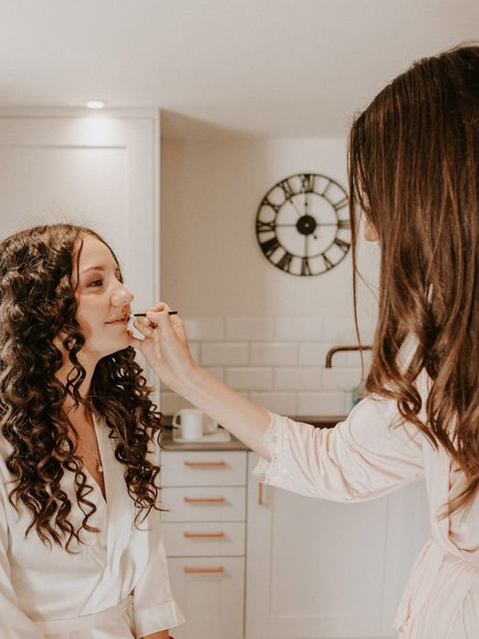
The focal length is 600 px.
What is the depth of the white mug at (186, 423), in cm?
281.8
